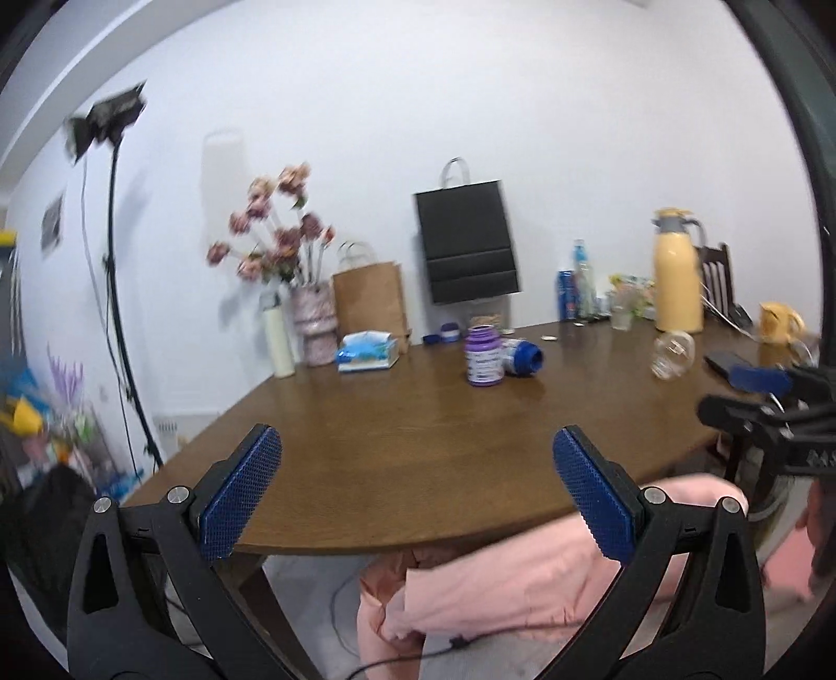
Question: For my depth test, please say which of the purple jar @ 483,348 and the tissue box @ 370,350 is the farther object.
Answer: The tissue box

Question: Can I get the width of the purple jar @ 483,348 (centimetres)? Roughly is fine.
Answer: 6 cm

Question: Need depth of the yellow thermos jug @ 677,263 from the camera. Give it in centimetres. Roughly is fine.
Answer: 57 cm

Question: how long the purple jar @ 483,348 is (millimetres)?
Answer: 103 mm

